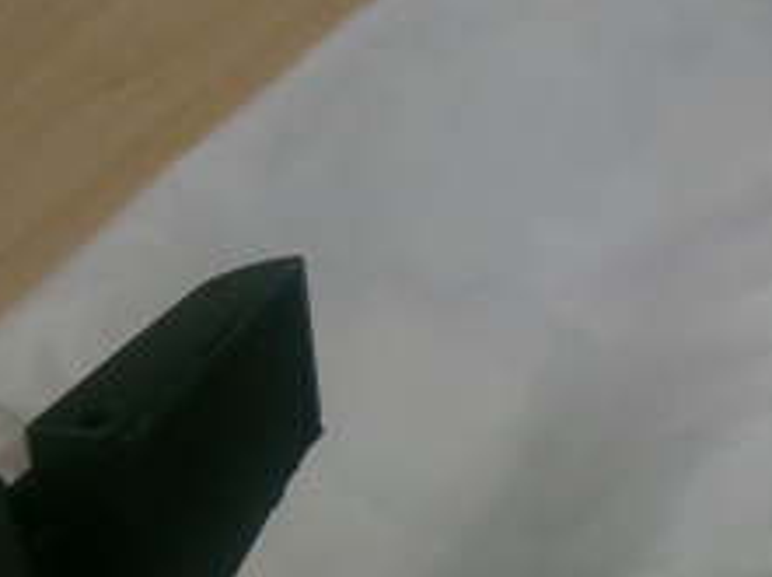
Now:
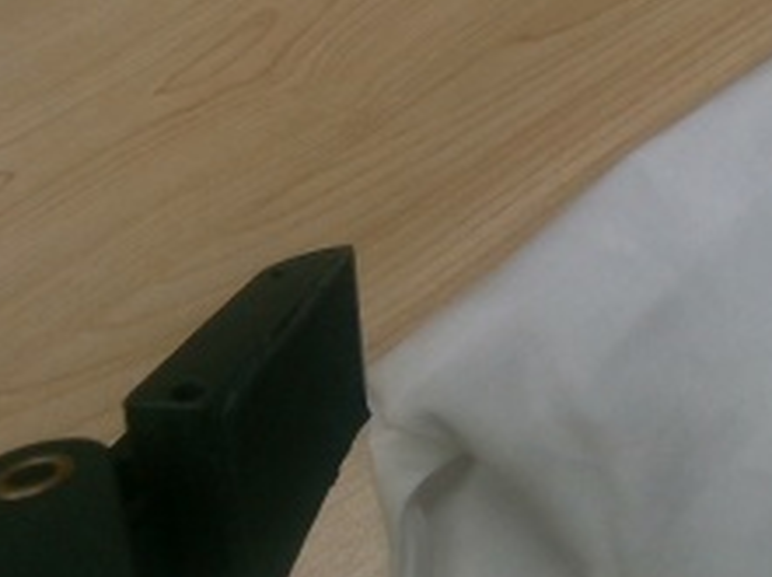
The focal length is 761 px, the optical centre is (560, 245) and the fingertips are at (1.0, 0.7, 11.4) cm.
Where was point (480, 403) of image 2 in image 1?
[32, 389]
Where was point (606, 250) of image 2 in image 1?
[145, 244]
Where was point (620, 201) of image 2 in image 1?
[156, 204]
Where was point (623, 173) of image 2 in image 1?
[162, 182]
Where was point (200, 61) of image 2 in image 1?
out of view
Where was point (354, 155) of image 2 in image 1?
out of view
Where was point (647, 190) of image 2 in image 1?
[179, 191]
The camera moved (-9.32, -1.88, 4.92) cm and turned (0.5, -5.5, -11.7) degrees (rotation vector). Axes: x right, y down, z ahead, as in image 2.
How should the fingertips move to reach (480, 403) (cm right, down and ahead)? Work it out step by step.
In image 1: (32, 389)
Lens distortion: small
With the camera's turn undone = (32, 389) rotated by (-0.5, 5.5, 11.7) degrees = (116, 290)
Disparity in x = 116 - 480 = -364 px
Pixels from centre = 116 - 560 = -444 px
Depth = (focal length · move right - pixels from centre · move ahead) / disparity = (761 · (-9.32) - (-444) · 4.92) / (-364) = (-7092.52 - (-2184.48)) / (-364) = -4908.04 / (-364) = 13.5 cm
Right of the camera = (x - centre x) · depth / focal length = (480 - 560) · 13.5 / 761 = -1.4 cm
Down from the camera = (y - centre y) · depth / focal length = (403 - 245) · 13.5 / 761 = 2.8 cm
Offset = (right, down, depth) - fingertips = (-1.4, 2.8, 13.5) - (1.0, 0.7, 11.4) = (-2.4, 2.1, 2.1) cm
Between the fingers? no
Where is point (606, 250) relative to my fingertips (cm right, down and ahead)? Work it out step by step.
In image 1: (145, 244)
Lens distortion: small
With the camera's turn undone = (145, 244) rotated by (-0.5, 5.5, 11.7) degrees = (243, 177)
Disparity in x = 243 - 606 = -363 px
Pixels from centre = 243 - 560 = -317 px
Depth = (focal length · move right - pixels from centre · move ahead) / disparity = (761 · (-9.32) - (-317) · 4.92) / (-363) = (-7092.52 - (-1559.64)) / (-363) = -5532.88 / (-363) = 15.2 cm
Right of the camera = (x - centre x) · depth / focal length = (606 - 560) · 15.2 / 761 = 0.9 cm
Down from the camera = (y - centre y) · depth / focal length = (250 - 245) · 15.2 / 761 = 0.1 cm
Offset = (right, down, depth) - fingertips = (0.9, 0.1, 15.2) - (1.0, 0.7, 11.4) = (-0.1, -0.6, 3.8) cm
Between the fingers? no
